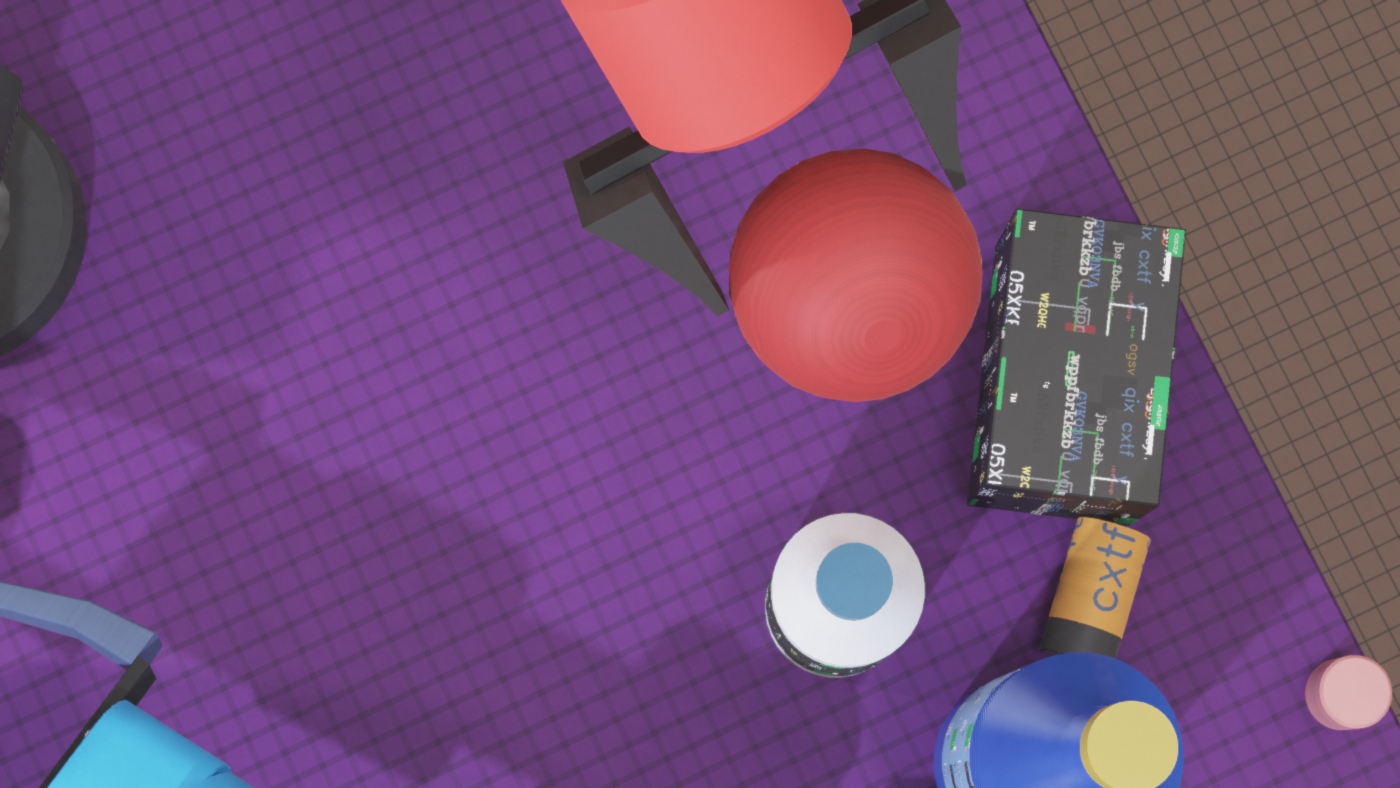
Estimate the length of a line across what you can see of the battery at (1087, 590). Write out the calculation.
Physical size ~ 3.2 cm
Edge pixels: (1059, 582), (1131, 604)
Apparent size = sqrt((1131 - 1059)**2 + (604 - 582)**2) = 75 px
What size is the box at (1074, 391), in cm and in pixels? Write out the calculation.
Physical size ~ 13.0 cm
Edge pixels: (1061, 516), (1094, 218)
Apparent size = sqrt((1094 - 1061)**2 + (516 - 218)**2) = 300 px
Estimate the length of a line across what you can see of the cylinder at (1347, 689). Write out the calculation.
Physical size ~ 3.1 cm
Edge pixels: (1342, 657), (1354, 728)
Apparent size = sqrt((1354 - 1342)**2 + (728 - 657)**2) = 72 px
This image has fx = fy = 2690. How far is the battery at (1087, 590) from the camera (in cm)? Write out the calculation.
Depth = focal length * physical size / apparent size = 2690 * 3.2 / 75 = 114.8 cm
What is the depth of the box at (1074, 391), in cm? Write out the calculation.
Depth = focal length * physical size / apparent size = 2690 * 13.0 / 300 = 116.6 cm
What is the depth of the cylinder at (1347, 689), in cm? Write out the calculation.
Depth = focal length * physical size / apparent size = 2690 * 3.1 / 72 = 115.8 cm
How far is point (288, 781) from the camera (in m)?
1.18
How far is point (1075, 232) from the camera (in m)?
1.14
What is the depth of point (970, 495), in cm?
118.8
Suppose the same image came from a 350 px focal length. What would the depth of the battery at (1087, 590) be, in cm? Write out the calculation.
Depth = focal length * physical size / apparent size = 350 * 3.2 / 75 = 14.9 cm
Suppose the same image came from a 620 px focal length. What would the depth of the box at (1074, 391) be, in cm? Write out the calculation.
Depth = focal length * physical size / apparent size = 620 * 13.0 / 300 = 26.9 cm
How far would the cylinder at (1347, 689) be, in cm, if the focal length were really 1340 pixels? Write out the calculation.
Depth = focal length * physical size / apparent size = 1340 * 3.1 / 72 = 57.7 cm
